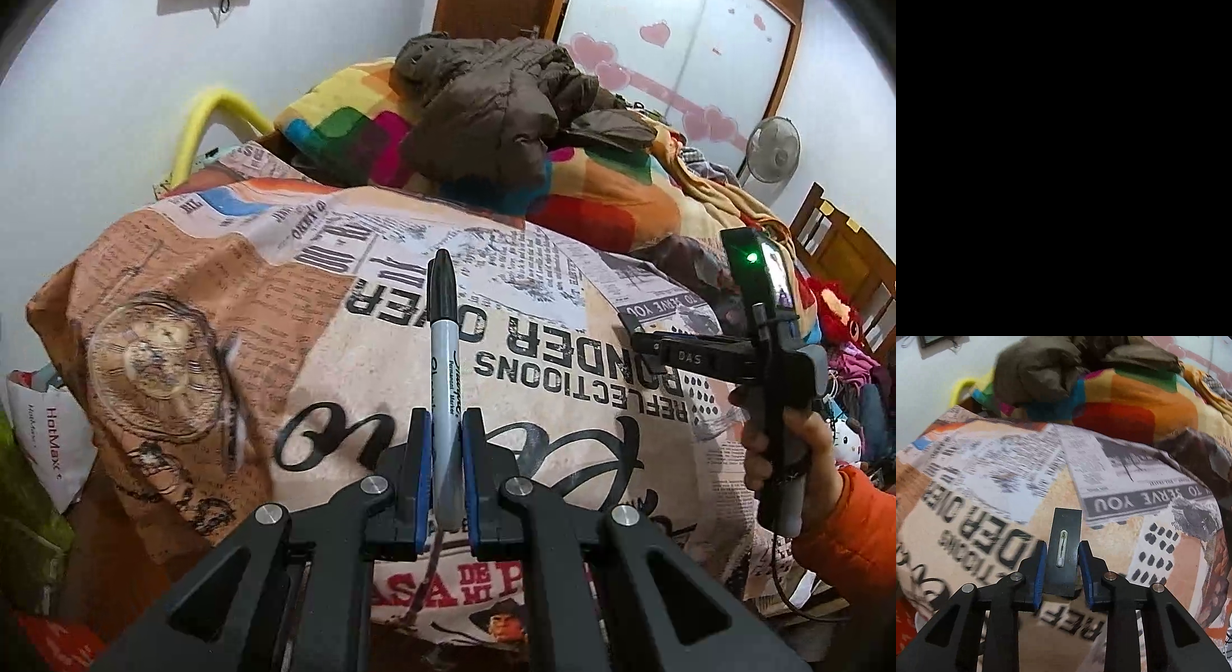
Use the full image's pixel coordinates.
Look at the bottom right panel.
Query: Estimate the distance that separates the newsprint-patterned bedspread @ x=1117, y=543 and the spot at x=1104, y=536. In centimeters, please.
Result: 1.5 cm
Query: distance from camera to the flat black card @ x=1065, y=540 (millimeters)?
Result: 130 mm
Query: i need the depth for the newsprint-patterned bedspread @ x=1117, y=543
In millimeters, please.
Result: 146 mm
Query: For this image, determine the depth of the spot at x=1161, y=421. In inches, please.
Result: 8.9 in
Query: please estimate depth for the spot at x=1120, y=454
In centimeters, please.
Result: 20.9 cm
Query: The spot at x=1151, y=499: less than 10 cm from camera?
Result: No
